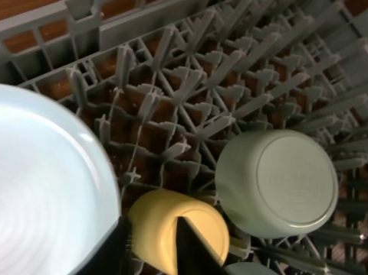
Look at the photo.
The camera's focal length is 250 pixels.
left or right for the pale green bowl @ column 278, row 183
Answer:
Right.
Depth to the pale green bowl @ column 278, row 183, please. Give it in centimeters.
Answer:
22.2 cm.
